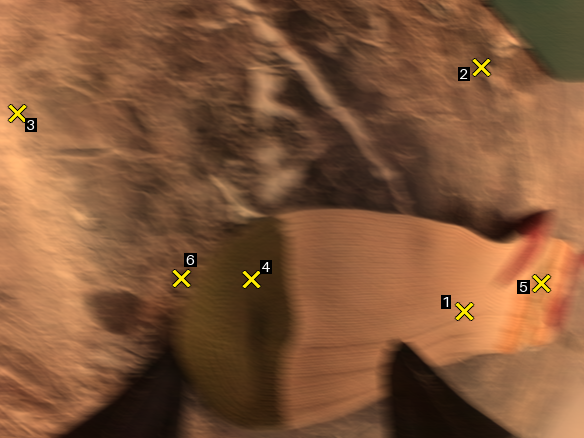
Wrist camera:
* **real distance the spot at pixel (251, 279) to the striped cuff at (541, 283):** 21 cm
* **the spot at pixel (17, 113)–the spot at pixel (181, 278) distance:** 7 cm
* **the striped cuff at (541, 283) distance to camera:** 18 cm
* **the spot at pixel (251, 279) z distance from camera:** 9 cm
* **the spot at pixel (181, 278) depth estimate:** 9 cm
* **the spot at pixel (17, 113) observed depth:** 6 cm
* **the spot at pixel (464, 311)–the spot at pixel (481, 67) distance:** 12 cm
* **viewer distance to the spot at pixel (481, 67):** 13 cm
